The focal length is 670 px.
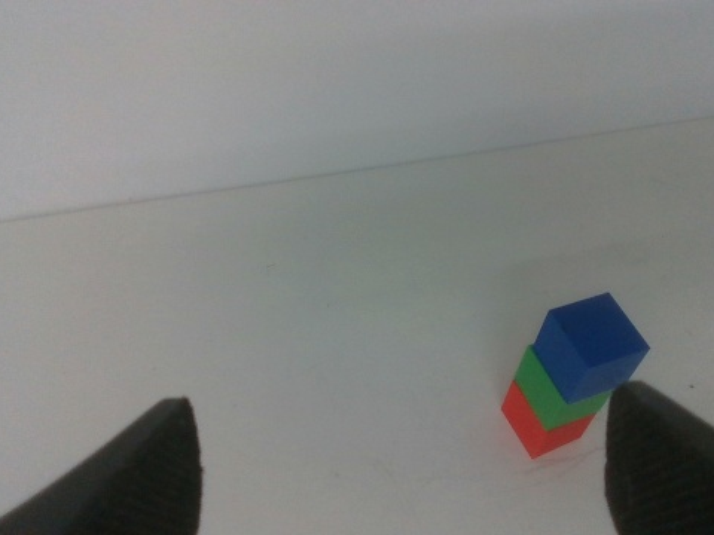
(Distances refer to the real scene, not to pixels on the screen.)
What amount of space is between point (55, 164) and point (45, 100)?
0.243 ft

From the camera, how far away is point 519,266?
2.242ft

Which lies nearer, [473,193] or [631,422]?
[631,422]

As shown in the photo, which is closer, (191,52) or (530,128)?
(191,52)

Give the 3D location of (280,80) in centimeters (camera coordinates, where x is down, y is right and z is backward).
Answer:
(-17.6, -7.2, -64.0)

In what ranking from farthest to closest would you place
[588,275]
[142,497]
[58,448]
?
1. [588,275]
2. [58,448]
3. [142,497]

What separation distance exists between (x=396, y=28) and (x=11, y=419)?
475 mm

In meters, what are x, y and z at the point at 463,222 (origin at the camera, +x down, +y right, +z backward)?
(-0.049, 0.115, -0.721)

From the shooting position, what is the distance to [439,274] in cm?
67.5

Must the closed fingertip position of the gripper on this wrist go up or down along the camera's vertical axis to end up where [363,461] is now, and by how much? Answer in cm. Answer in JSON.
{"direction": "down", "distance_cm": 12.5}

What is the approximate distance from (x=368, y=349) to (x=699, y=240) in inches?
15.30

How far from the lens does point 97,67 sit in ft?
1.91

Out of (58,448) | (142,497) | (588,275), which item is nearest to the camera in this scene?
(142,497)

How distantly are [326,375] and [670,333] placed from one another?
1.081ft

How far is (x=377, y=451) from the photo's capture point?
551 millimetres

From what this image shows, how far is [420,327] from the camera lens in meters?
0.63

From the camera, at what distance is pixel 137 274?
0.67 metres

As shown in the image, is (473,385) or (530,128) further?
(530,128)

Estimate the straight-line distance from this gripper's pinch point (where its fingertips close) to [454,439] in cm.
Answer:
45.7

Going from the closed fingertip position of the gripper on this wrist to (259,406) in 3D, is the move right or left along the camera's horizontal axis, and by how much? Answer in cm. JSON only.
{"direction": "left", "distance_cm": 9.2}

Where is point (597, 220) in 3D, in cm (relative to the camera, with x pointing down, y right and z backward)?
(-5.2, 26.4, -73.2)

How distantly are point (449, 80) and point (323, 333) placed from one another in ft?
0.96

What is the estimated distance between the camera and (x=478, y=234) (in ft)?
2.33

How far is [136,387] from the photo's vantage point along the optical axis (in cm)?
58.9

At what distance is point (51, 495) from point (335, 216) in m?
0.64

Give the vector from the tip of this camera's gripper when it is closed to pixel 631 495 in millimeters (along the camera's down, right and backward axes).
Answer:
(5, 35, 13)

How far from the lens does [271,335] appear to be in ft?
2.05
